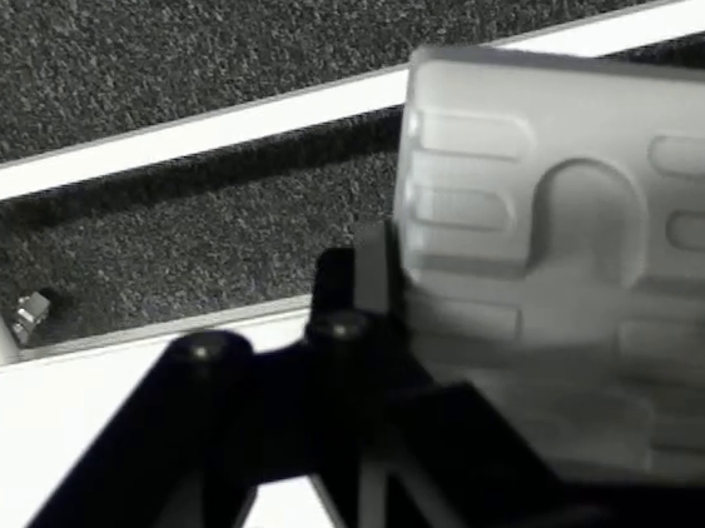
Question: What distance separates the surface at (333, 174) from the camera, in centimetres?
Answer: 92.0cm

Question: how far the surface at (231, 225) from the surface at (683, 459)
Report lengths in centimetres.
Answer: 83.1cm

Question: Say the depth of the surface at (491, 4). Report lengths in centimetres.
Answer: 81.8cm

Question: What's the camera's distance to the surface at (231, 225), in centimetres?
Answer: 96.2cm

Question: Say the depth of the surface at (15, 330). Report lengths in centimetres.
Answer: 101.0cm

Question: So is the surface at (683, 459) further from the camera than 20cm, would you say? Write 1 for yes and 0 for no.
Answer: 0

